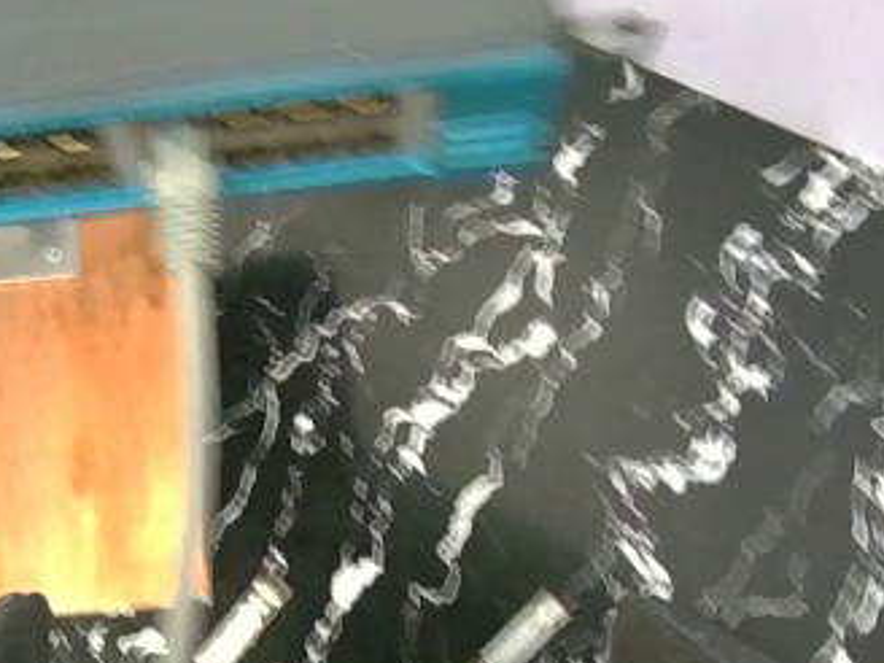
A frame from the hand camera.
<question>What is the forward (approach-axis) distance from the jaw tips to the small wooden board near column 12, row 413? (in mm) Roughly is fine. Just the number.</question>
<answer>279</answer>
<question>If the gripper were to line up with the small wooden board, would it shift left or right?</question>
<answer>left</answer>
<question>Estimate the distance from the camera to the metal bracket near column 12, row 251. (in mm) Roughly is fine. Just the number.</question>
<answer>542</answer>
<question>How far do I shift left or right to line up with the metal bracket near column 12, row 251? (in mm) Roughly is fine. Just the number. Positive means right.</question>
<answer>-166</answer>
